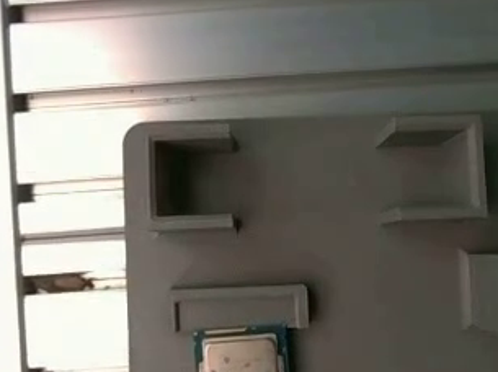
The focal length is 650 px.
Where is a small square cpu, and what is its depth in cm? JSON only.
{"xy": [244, 361], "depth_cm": 25.9}
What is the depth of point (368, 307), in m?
0.274
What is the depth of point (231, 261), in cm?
27.3
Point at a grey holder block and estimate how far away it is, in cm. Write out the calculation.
Location: (232, 305)
Endpoints: (172, 310), (307, 306)
Size in pixels = sqrt((307 - 172)^2 + (310 - 306)^2) = 135 px
Real size: about 5.5 cm
Distance = focal length * real size / size in pixels = 650 * 5.5 / 135 = 26.5 cm
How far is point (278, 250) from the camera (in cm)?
27.4
